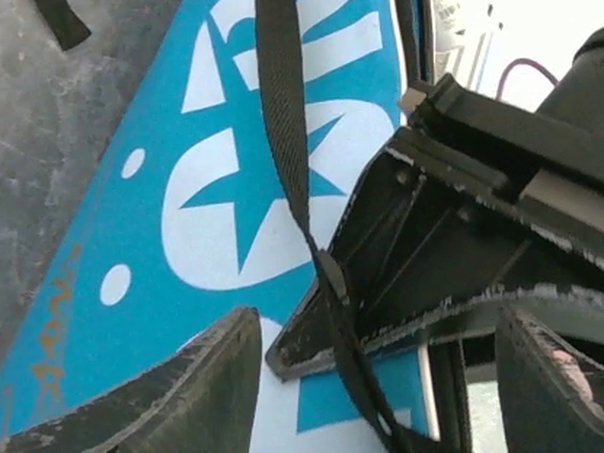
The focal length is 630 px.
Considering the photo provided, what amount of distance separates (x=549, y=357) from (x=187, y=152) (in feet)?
0.681

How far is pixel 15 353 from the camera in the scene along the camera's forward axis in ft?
0.998

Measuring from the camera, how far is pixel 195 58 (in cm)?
31.1

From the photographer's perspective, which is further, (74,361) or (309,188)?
(74,361)

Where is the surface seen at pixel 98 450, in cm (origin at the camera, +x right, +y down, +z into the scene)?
(-2.1, 2.4, 6.9)

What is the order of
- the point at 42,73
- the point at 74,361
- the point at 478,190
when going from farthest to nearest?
1. the point at 42,73
2. the point at 74,361
3. the point at 478,190

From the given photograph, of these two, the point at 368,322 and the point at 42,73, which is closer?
the point at 368,322

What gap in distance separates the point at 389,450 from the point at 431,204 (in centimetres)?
6.8

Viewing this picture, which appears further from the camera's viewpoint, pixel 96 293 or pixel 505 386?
pixel 96 293

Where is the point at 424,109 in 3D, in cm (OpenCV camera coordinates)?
(3.5, -3.3, 17.7)

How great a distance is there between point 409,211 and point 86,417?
4.47 inches

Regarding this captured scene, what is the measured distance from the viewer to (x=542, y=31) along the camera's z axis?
0.797 meters

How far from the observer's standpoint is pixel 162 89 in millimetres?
317

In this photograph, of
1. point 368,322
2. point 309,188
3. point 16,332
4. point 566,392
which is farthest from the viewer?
point 16,332

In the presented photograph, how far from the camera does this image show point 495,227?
159mm

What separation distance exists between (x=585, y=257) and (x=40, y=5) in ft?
1.053

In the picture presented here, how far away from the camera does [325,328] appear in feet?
0.616

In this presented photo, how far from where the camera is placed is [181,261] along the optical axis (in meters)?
0.247

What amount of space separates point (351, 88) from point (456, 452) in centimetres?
15.4

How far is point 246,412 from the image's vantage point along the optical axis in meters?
0.129

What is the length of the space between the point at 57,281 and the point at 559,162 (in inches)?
9.34

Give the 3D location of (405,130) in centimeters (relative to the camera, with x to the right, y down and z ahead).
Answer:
(3.1, -2.9, 18.6)

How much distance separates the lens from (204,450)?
0.099m
